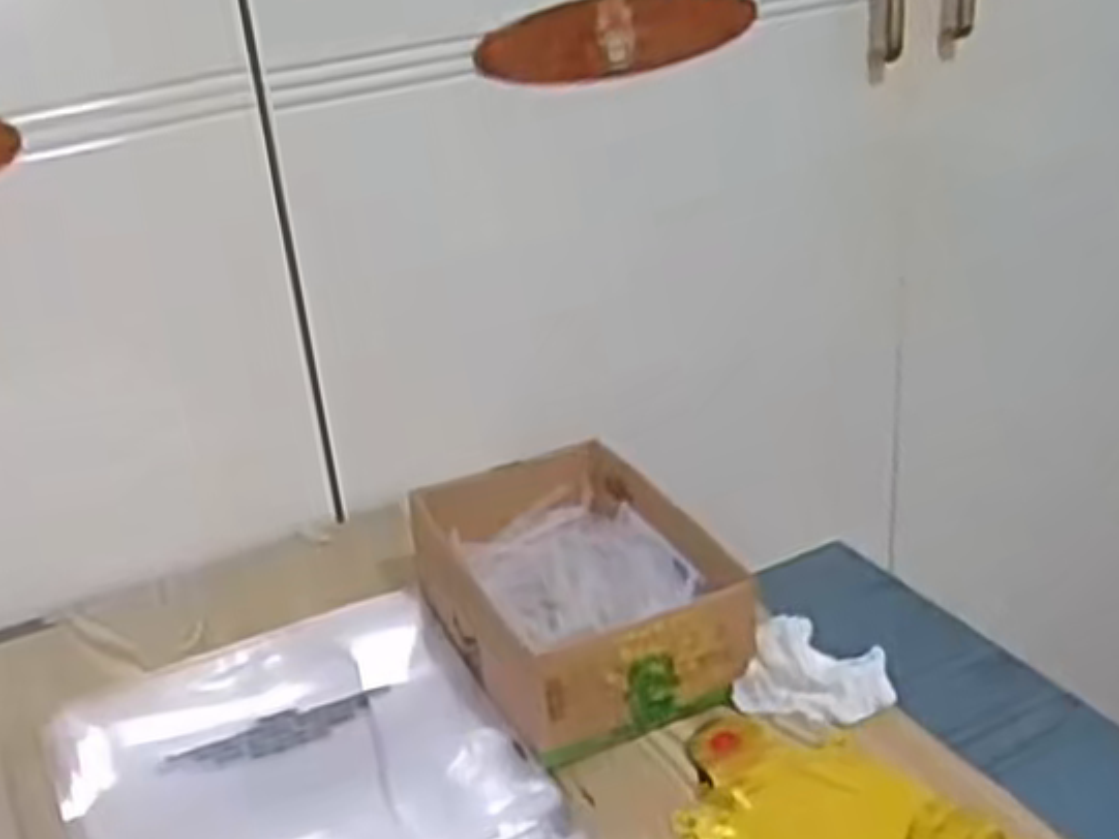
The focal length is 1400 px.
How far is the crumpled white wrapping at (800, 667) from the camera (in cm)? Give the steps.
Edges: (745, 669), (897, 698)
Physical size ≈ 7.7 cm
Apparent size = √((897 − 745)² + (698 − 669)²) = 155 px
Depth = focal length × physical size / apparent size = 1400 × 7.7 / 155 = 69.5 cm
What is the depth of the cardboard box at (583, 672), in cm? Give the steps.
Edges: (457, 654), (728, 551)
Physical size ≈ 15.5 cm
Apparent size = √((728 − 457)² + (654 − 551)²) = 290 px
Depth = focal length × physical size / apparent size = 1400 × 15.5 / 290 = 74.8 cm
